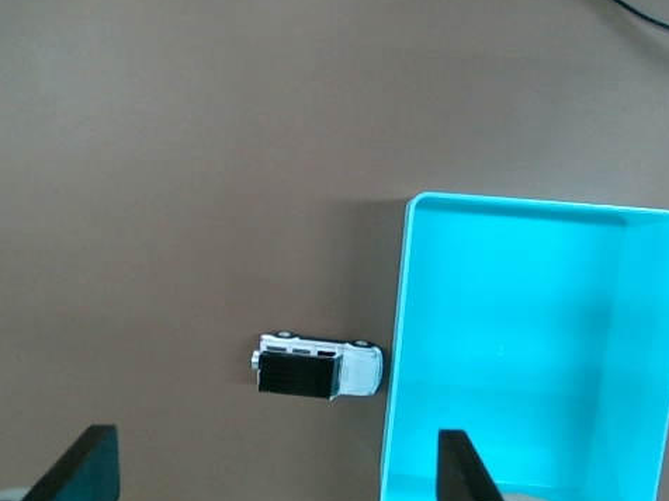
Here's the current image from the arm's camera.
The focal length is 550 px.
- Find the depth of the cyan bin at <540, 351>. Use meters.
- That's 0.572 m.
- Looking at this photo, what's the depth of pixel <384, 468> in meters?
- It's 0.506 m away.
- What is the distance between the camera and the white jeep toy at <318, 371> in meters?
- I'd say 0.526 m.
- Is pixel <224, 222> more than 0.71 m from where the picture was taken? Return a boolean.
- false
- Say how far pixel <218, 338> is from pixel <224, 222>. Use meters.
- roughly 0.124 m
